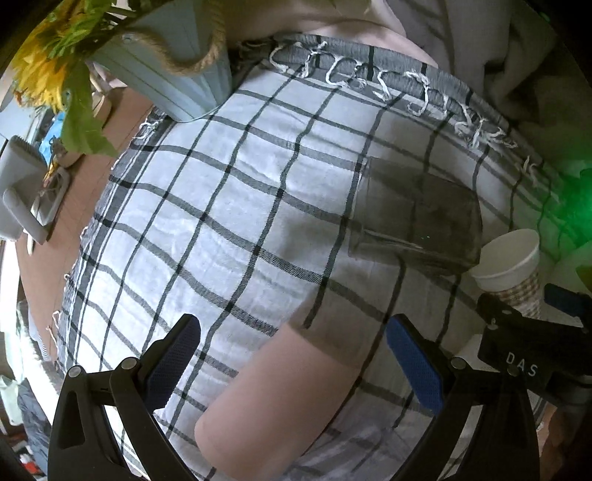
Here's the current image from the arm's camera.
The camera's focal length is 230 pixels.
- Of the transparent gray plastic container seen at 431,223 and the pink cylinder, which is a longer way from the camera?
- The transparent gray plastic container.
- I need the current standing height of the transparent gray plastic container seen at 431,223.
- 0.052 m.
